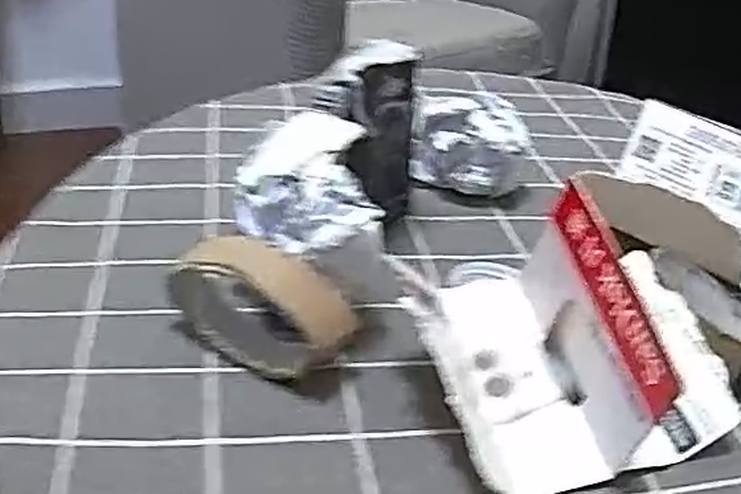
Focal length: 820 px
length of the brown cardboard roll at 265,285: 5.7 cm
